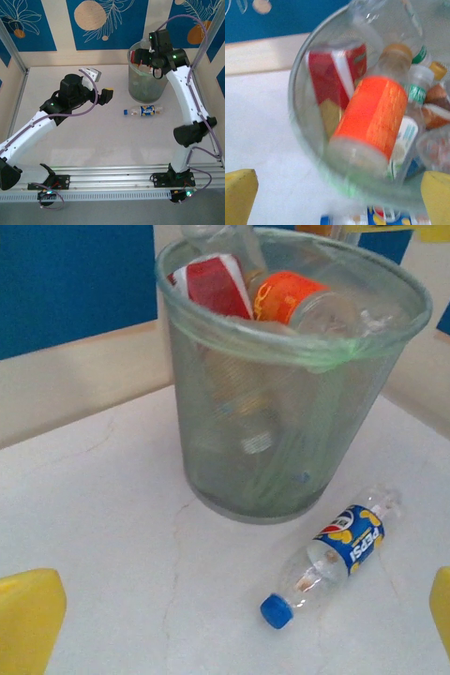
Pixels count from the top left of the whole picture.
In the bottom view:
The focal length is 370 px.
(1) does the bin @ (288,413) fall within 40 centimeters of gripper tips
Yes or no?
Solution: Yes
